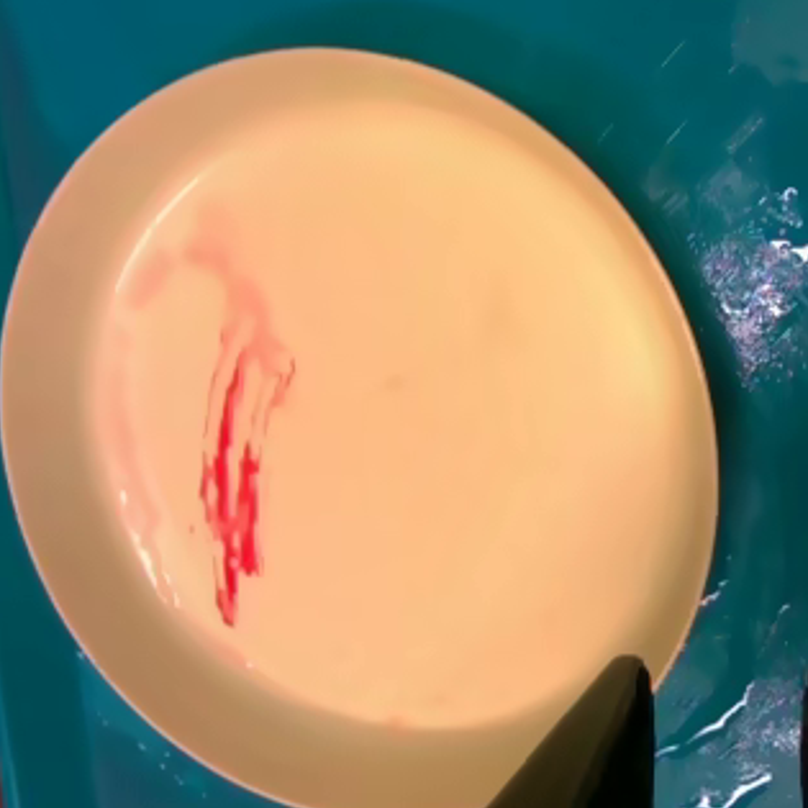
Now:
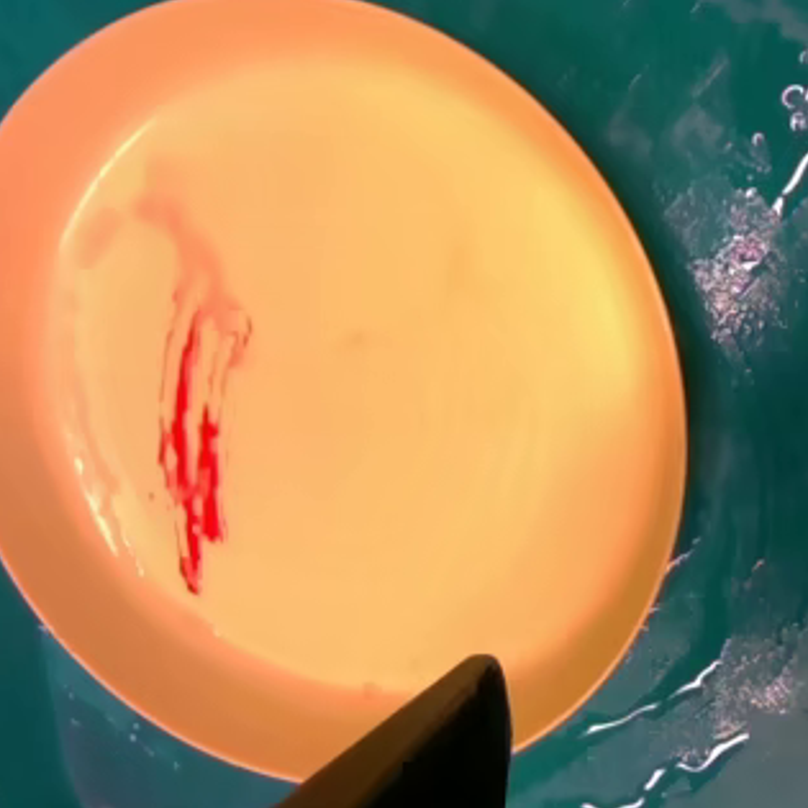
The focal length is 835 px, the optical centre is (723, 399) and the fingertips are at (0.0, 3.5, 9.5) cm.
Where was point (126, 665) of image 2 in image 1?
[161, 694]
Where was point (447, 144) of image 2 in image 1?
[488, 196]
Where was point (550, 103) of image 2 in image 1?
[589, 157]
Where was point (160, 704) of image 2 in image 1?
[192, 733]
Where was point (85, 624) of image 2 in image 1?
[123, 653]
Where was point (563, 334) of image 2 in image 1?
[597, 380]
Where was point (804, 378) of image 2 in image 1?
out of view
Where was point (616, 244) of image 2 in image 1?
[651, 294]
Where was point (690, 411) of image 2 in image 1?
[721, 458]
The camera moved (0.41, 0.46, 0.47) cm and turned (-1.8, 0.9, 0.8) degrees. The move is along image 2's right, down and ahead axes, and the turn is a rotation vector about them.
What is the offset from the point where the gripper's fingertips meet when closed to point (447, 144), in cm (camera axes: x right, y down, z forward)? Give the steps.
In image 1: (488, 196)
Lens distortion: small
Without the rotation = (488, 196) rotated by (1.8, -0.9, -0.8) degrees = (469, 170)
Shift in y = 170 - 144 = 26 px
Pixels from centre = 170 - 399 = -229 px
Depth = (focal length * move down - pixels from centre * move ahead) / shift = (835 * 0.46 - (-229) * 0.47) / 26 = (384.1 - (-107.63)) / 26 = 491.73 / 26 = 18.9 cm
Right of the camera = (x - centre x) * depth / focal length = (447 - 723) * 18.9 / 835 = -6.2 cm
Down from the camera = (y - centre y) * depth / focal length = (144 - 399) * 18.9 / 835 = -5.8 cm
Offset = (right, down, depth) - fingertips = (-6.2, -5.8, 18.9) - (0.0, 3.5, 9.5) = (-6.2, -9.3, 9.4) cm
If I closed now, would that point be between the fingertips? no
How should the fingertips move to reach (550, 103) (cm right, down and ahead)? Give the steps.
In image 1: (589, 157)
Lens distortion: small
Without the rotation = (589, 157) rotated by (1.8, -0.9, -0.8) degrees = (571, 130)
Shift in y = 130 - 103 = 27 px
Pixels from centre = 130 - 399 = -269 px
Depth = (focal length * move down - pixels from centre * move ahead) / shift = (835 * 0.46 - (-269) * 0.47) / 27 = (384.1 - (-126.43)) / 27 = 510.53 / 27 = 18.9 cm
Right of the camera = (x - centre x) * depth / focal length = (550 - 723) * 18.9 / 835 = -3.9 cm
Down from the camera = (y - centre y) * depth / focal length = (103 - 399) * 18.9 / 835 = -6.7 cm
Offset = (right, down, depth) - fingertips = (-3.9, -6.7, 18.9) - (0.0, 3.5, 9.5) = (-3.9, -10.2, 9.4) cm
If I closed now, would that point be between the fingertips? no
